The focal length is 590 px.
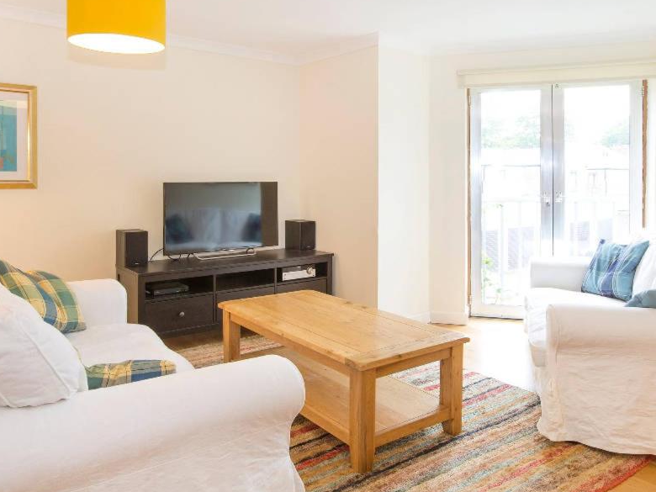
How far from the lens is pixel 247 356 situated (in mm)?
3642

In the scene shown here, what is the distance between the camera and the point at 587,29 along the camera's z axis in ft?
14.7

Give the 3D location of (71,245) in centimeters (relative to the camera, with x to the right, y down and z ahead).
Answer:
(-183, -1, 423)

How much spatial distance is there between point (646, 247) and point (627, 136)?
1.55 m

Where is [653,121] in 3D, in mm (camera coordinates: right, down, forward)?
(2522, -964, 4648)

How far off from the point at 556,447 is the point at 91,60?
3.86m

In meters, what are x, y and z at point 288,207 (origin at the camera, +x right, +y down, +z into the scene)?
(-0.36, -0.35, 5.37)

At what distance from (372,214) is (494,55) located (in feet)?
5.46

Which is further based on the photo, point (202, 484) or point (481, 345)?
point (481, 345)

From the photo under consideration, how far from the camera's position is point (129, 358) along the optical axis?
256 centimetres

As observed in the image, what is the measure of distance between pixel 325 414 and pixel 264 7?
107 inches

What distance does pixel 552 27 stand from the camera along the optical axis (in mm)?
4449

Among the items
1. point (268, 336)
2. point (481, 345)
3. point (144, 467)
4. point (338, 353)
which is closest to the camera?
point (144, 467)

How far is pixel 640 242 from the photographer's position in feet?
12.1

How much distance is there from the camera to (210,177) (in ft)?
16.1

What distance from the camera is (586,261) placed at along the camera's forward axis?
400cm

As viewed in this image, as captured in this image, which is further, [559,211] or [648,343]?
[559,211]

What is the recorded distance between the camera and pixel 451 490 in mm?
2279

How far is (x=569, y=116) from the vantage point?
194 inches

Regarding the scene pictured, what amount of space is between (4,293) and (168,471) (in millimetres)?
695

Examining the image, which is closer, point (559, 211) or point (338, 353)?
point (338, 353)

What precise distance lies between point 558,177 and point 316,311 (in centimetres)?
281

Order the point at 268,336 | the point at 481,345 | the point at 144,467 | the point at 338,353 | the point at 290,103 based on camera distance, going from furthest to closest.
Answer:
1. the point at 290,103
2. the point at 481,345
3. the point at 268,336
4. the point at 338,353
5. the point at 144,467
